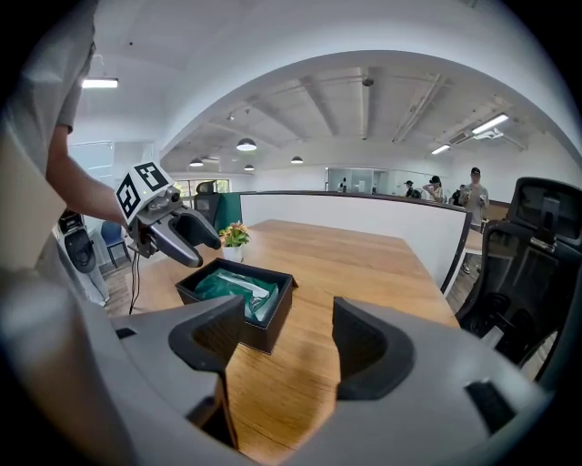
Q1. What's the spatial distance between the spot at (320, 299) and the box at (263, 332) in millimeters? Reply in plain English.
A1. Taking depth into account, the spot at (320, 299) and the box at (263, 332) are 197 mm apart.

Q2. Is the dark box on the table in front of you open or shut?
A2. The dark box is open.

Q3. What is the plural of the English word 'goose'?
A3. Geese

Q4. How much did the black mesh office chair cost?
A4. I can't tell from the photo.

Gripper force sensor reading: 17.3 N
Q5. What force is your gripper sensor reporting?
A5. 17.3 N

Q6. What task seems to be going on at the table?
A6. Packing or unpacking a box

Q7. Distance of the spot at (376, 288) from the lens in millimeters? Reply in plain English.
A7. Seen from the camera, the spot at (376, 288) lies at a depth of 349 mm.

Q8. Determine the distance from the spot at (180, 163) to the spot at (393, 281). (Unit: millimeters) Reply in plain English.
A8. The vector from the spot at (180, 163) to the spot at (393, 281) has a length of 6710 mm.

